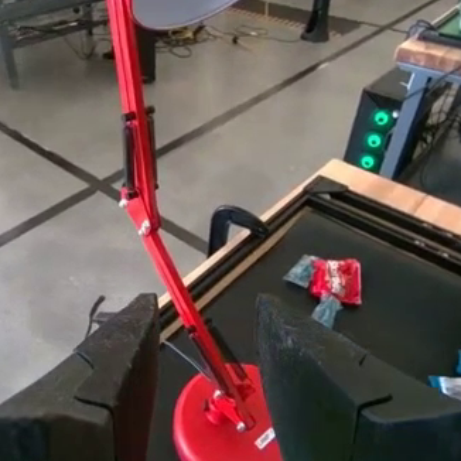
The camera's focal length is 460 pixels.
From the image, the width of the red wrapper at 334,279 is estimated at 7 cm.
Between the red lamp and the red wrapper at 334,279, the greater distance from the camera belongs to the red wrapper.
